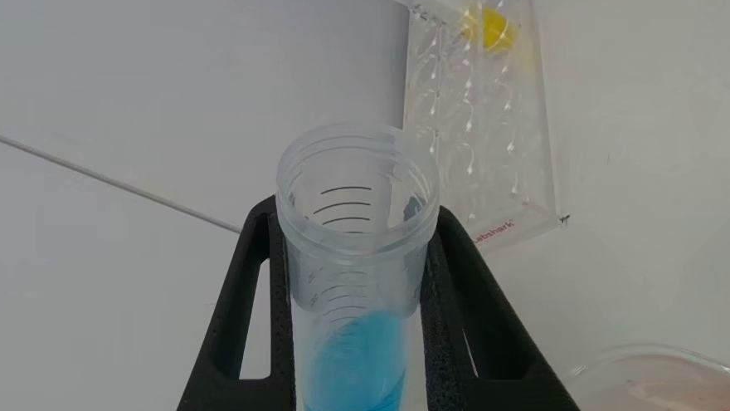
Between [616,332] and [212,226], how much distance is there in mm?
288

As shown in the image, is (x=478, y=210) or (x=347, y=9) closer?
(x=478, y=210)

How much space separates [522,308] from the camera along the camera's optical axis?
0.373m

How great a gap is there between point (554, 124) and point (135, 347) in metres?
0.334

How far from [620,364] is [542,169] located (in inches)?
8.01

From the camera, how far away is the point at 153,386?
1.126ft

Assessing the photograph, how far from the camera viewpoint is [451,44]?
17.14 inches

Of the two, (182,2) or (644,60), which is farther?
(182,2)

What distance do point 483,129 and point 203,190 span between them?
0.219 m

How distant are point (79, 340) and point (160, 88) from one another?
0.709 feet

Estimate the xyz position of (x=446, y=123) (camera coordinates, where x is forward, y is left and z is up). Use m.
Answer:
(0.392, -0.057, 0.058)

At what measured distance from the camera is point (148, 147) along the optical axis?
16.13 inches

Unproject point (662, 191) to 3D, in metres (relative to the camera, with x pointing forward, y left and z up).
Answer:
(0.321, -0.166, 0.007)

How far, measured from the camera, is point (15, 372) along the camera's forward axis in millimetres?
298

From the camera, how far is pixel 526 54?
44.0cm

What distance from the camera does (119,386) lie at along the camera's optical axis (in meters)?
0.330

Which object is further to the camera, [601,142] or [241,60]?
[241,60]

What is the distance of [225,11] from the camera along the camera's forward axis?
51.2cm

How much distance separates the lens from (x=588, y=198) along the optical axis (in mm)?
358

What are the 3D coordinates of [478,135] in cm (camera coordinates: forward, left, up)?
(36.4, -7.3, 4.5)

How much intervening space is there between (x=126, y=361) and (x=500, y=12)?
1.294 ft

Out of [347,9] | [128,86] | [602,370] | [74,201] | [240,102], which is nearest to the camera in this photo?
[602,370]

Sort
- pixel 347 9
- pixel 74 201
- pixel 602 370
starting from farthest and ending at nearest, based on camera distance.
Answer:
pixel 347 9 > pixel 74 201 > pixel 602 370
